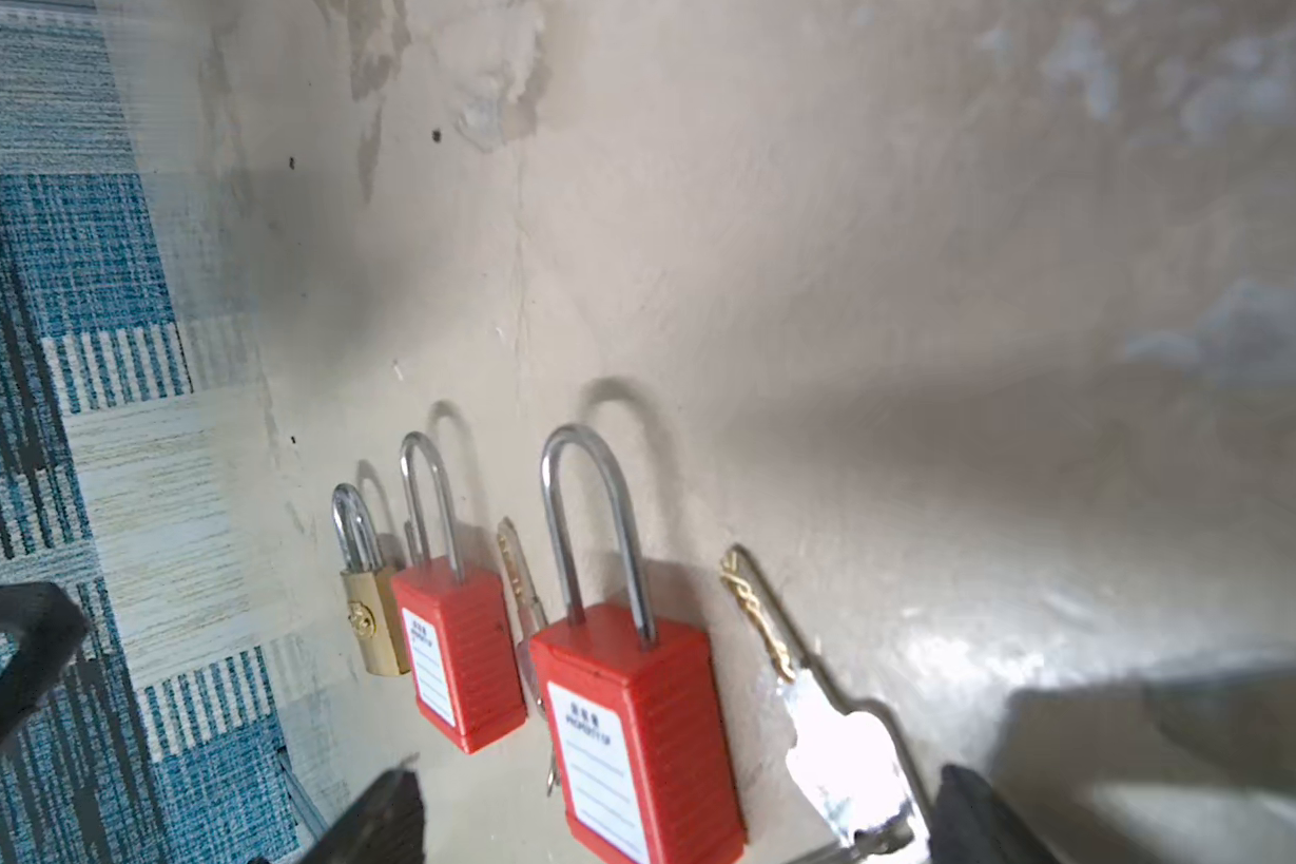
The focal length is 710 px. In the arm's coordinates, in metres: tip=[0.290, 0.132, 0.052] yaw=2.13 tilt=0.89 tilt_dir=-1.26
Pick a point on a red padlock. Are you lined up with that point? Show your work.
Red padlock: pixel (621, 666)
Going straight down, the gripper lands at: (839, 700)
Error right in the picture: about -0.036 m
Error up in the picture: about -0.005 m (measured in the arm's xy plane; from this camera angle, the point appears above the landing spot)
Picture right, in the arm's axes = (cos(yaw), sin(yaw)) = (cos(2.13), sin(2.13)) = (-0.531, 0.848)
Picture up, in the arm's axes = (-sin(yaw), cos(yaw)) = (-0.848, -0.531)
Move = error right * picture right + error up * picture up = -0.036 * (-0.531, 0.848) + (-0.005) * (-0.848, -0.531) = (0.023, -0.028) m
New position = tip + move = (0.290, 0.132) + (0.023, -0.028) = (0.313, 0.104) m
Length of the move = sqrt(0.023^2 + (-0.028)^2) = 0.036 m
Lined up (within 0.02 m)? 0.036 >= 0.02, so no
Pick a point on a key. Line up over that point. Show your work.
Key: pixel (847, 767)
Going straight down, the gripper lands at: (839, 700)
Error right in the picture: about 0.003 m
Error up in the picture: about -0.011 m
Picture right, in the arm's axes = (cos(yaw), sin(yaw)) = (cos(2.13), sin(2.13)) = (-0.531, 0.848)
Picture up, in the arm's axes = (-sin(yaw), cos(yaw)) = (-0.848, -0.531)
Move = error right * picture right + error up * picture up = 0.003 * (-0.531, 0.848) + (-0.011) * (-0.848, -0.531) = (0.008, 0.008) m
New position = tip + move = (0.290, 0.132) + (0.008, 0.008) = (0.298, 0.140) m
Length of the move = sqrt(0.008^2 + 0.008^2) = 0.011 m
Lined up to begin with (within 0.02 m)? 0.011 < 0.02, so yes
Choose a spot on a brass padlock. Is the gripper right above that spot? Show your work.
Brass padlock: pixel (368, 577)
Going straight down, the gripper lands at: (839, 700)
Error right in the picture: about -0.205 m
Error up in the picture: about -0.057 m (measured in the arm's xy plane; from this camera angle, the point appears above the landing spot)
Picture right, in the arm's axes = (cos(yaw), sin(yaw)) = (cos(2.13), sin(2.13)) = (-0.531, 0.848)
Picture up, in the arm's axes = (-sin(yaw), cos(yaw)) = (-0.848, -0.531)
Move = error right * picture right + error up * picture up = -0.205 * (-0.531, 0.848) + (-0.057) * (-0.848, -0.531) = (0.157, -0.144) m
New position = tip + move = (0.290, 0.132) + (0.157, -0.144) = (0.447, -0.012) m
Length of the move = sqrt(0.157^2 + (-0.144)^2) = 0.213 m
Lined up (within 0.02 m)? 0.213 >= 0.02, so no
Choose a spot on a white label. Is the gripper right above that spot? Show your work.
White label: pixel (425, 648)
Going straight down, the gripper lands at: (839, 700)
Error right in the picture: about -0.134 m
Error up in the picture: about -0.048 m (measured in the arm's xy plane; from this camera angle, the point appears above the landing spot)
Picture right, in the arm's axes = (cos(yaw), sin(yaw)) = (cos(2.13), sin(2.13)) = (-0.531, 0.848)
Picture up, in the arm's axes = (-sin(yaw), cos(yaw)) = (-0.848, -0.531)
Move = error right * picture right + error up * picture up = -0.134 * (-0.531, 0.848) + (-0.048) * (-0.848, -0.531) = (0.112, -0.088) m
New position = tip + move = (0.290, 0.132) + (0.112, -0.088) = (0.402, 0.044) m
Length of the move = sqrt(0.112^2 + (-0.088)^2) = 0.142 m
Lined up (within 0.02 m)? 0.142 >= 0.02, so no
